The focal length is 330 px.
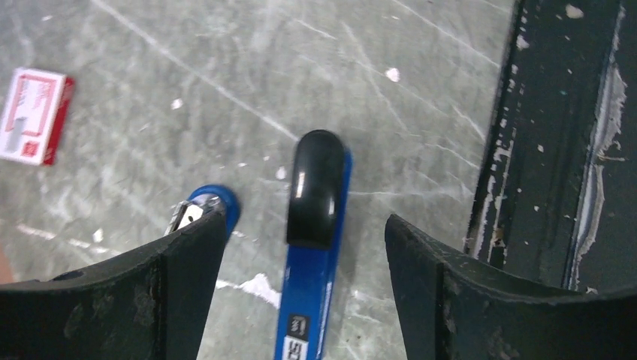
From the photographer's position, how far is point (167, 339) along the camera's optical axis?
0.092 meters

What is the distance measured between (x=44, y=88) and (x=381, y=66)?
0.813 ft

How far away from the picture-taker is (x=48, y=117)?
23.4cm

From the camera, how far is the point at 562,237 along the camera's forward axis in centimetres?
21.2

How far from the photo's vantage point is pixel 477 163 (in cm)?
22.2

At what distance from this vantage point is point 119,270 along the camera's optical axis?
80 millimetres

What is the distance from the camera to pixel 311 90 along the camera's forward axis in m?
0.234

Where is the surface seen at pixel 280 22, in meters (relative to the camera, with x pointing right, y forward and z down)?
(-0.028, 0.240, -0.119)

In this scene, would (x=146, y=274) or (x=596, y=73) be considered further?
(x=596, y=73)

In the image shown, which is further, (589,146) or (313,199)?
(589,146)

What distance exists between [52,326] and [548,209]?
0.256 m

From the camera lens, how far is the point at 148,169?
0.777ft

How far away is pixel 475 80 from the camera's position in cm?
22.7

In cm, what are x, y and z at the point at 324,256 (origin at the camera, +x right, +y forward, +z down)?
(0.4, 17.8, 4.1)

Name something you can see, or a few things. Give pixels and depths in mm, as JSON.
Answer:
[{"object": "table", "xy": [421, 67], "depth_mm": 230}, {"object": "blue stapler", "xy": [308, 292], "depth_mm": 180}]

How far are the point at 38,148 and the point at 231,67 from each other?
15.2 centimetres

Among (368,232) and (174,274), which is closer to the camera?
(174,274)

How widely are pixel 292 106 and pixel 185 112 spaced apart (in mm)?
80
